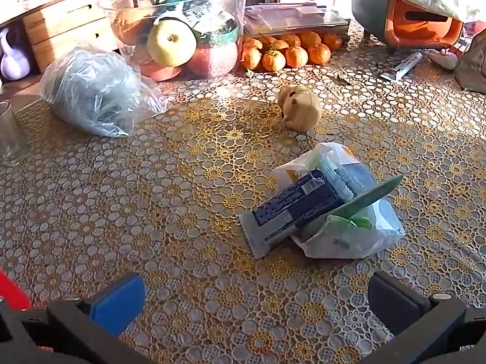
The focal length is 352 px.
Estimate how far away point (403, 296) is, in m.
0.112
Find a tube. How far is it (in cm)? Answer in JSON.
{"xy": [401, 67], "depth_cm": 51.7}
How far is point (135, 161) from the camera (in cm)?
39.7
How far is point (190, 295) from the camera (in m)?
0.281
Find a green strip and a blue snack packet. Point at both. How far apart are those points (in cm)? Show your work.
Green strip: pixel (368, 198), depth ≈ 27.4 cm
Blue snack packet: pixel (294, 210), depth ≈ 30.1 cm
Difference across the image ≈ 6.0 cm
Depth difference = 30.1 − 27.4 = 2.7 cm
Total distance = √(difference across the image² + depth difference²) = √(6.0² + 2.7²) = 6.6 cm
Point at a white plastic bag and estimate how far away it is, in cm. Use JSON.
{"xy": [347, 228], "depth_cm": 27.4}
